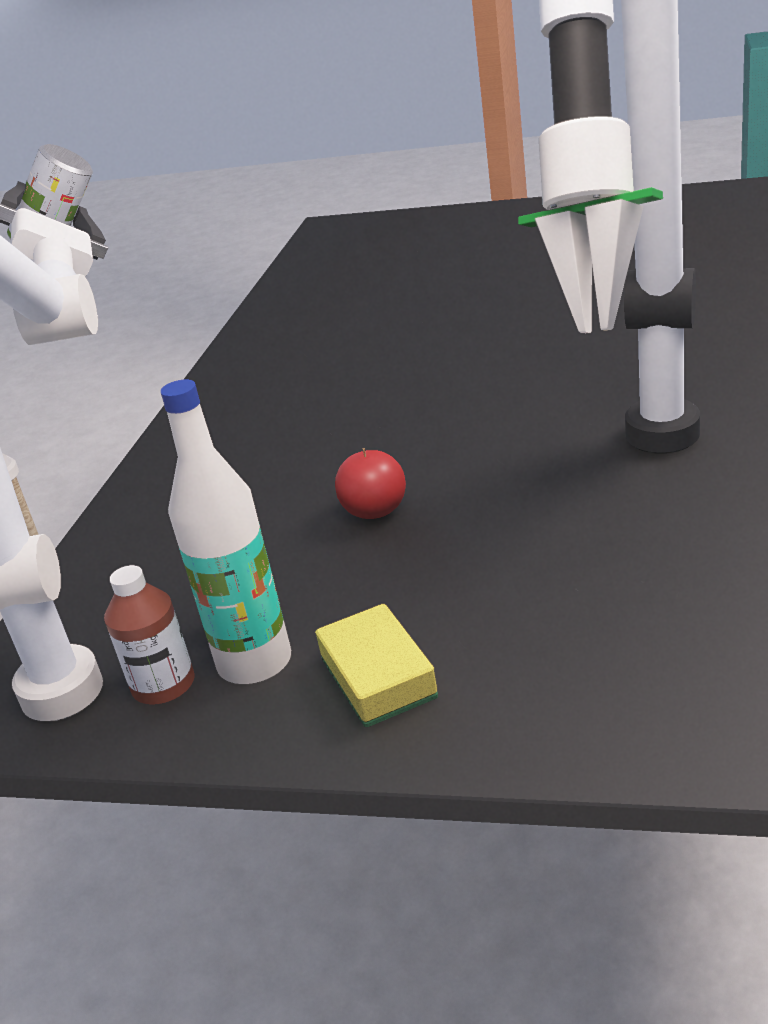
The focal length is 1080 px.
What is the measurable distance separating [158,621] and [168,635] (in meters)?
0.021

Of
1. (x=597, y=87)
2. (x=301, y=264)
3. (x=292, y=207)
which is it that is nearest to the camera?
(x=597, y=87)

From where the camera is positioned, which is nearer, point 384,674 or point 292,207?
point 384,674

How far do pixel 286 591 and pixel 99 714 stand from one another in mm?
236

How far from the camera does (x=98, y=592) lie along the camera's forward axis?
121.7 centimetres

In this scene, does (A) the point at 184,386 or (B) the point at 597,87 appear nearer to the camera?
(B) the point at 597,87

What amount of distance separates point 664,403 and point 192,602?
1.926 feet

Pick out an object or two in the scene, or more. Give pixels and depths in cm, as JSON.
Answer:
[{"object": "can", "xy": [56, 184], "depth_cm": 128.4}, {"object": "bottle", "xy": [147, 638], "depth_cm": 100.0}]

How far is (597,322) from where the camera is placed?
1.622 metres

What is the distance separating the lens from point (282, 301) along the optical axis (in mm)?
1893

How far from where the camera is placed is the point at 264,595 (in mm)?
1010

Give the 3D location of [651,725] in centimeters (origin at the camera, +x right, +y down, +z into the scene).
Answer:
(22.7, 18.2, 92.1)

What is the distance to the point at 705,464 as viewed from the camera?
4.101 feet

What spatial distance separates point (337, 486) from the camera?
123.7 centimetres

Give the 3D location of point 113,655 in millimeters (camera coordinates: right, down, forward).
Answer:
(-279, 148, 1116)

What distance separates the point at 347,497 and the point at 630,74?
0.523m

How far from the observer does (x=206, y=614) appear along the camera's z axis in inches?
39.81

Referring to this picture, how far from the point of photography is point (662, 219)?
112.6 centimetres
